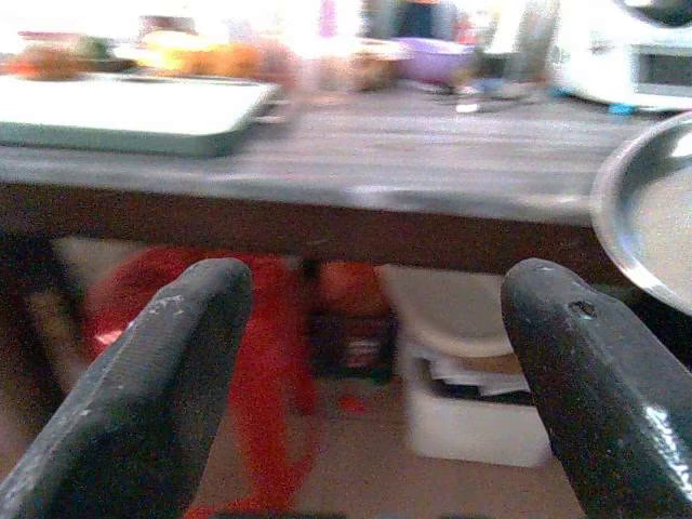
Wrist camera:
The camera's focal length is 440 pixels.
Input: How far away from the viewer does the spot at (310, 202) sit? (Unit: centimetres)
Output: 36.5 cm
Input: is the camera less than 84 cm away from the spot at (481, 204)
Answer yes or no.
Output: Yes
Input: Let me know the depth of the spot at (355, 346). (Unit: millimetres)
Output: 1037 mm
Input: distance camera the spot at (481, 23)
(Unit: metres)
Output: 0.846 m
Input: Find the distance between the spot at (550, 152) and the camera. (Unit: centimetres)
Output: 45.9 cm
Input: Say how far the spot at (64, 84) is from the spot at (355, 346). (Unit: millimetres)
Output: 747 mm
